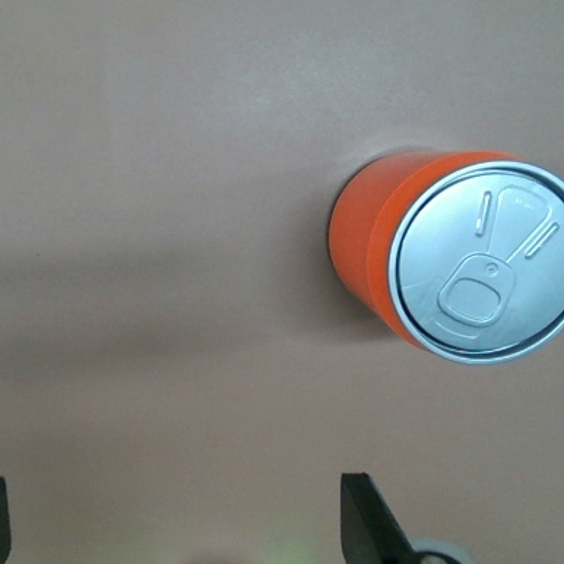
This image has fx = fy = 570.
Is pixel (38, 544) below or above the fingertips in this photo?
Below.

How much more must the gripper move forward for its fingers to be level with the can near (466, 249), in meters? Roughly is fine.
Approx. 0.29 m.

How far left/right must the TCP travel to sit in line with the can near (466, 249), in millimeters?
Right: 217 mm.

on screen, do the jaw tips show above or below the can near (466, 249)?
Below.

